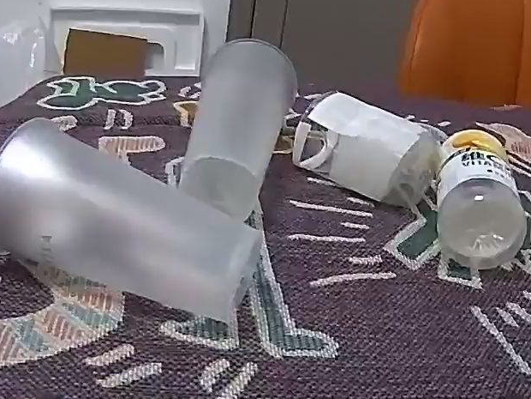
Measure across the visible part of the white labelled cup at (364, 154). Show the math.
Physical span: about 6.8 cm
Endpoints: (350, 190), (383, 109)
Span in pixels = sqrt((383 - 350)^2 + (190 - 109)^2) = 87 px
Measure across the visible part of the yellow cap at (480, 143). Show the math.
Physical span: about 4.7 cm
Endpoints: (444, 143), (503, 143)
Span in pixels = 503 - 444 = 59 px
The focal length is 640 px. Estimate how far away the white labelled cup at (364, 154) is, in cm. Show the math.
Depth = focal length * physical span / span in pixels = 640 * 6.8 / 87 = 50.0 cm
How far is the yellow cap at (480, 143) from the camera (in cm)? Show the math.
Depth = focal length * physical span / span in pixels = 640 * 4.7 / 59 = 51.0 cm
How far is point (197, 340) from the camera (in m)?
0.337
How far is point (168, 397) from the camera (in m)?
0.301
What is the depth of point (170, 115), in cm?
57.6
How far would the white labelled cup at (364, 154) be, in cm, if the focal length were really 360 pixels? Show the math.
Depth = focal length * physical span / span in pixels = 360 * 6.8 / 87 = 28.1 cm
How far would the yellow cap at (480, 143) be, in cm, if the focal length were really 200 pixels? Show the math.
Depth = focal length * physical span / span in pixels = 200 * 4.7 / 59 = 15.9 cm
